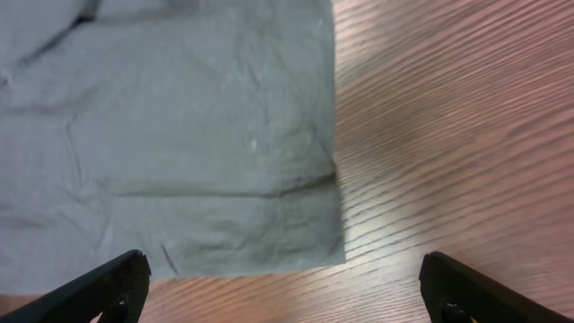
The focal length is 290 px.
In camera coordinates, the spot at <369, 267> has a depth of 270 millimetres.
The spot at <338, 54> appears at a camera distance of 222 millimetres.
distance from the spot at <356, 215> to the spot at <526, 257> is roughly 142 millimetres
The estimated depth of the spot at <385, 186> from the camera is 245 millimetres.
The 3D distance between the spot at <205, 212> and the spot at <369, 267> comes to 164 millimetres.
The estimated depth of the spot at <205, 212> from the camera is 286 millimetres.
